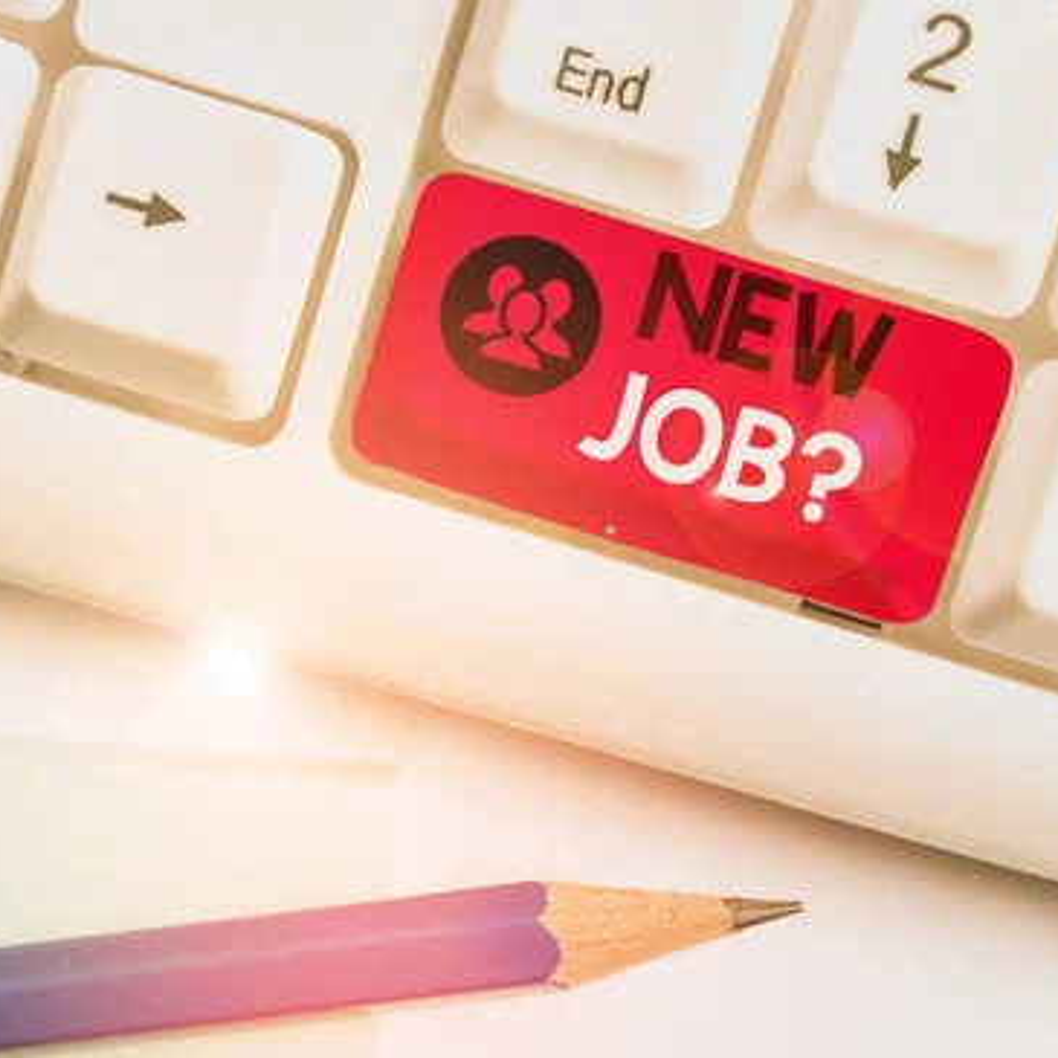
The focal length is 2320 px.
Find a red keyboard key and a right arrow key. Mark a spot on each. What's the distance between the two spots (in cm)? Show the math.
Red keyboard key: pixel (679, 398), depth ~ 14.0 cm
Right arrow key: pixel (169, 244), depth ~ 13.5 cm
Gap in the image plane ~ 3.1 cm
Depth gap = 14.0 - 13.5 = 0.5 cm
Distance = sqrt(gap in the image plane**2 + depth gap**2) = sqrt(3.1**2 + 0.5**2) = 3.1 cm
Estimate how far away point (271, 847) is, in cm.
15.0
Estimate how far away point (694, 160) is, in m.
0.135
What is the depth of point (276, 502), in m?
0.140
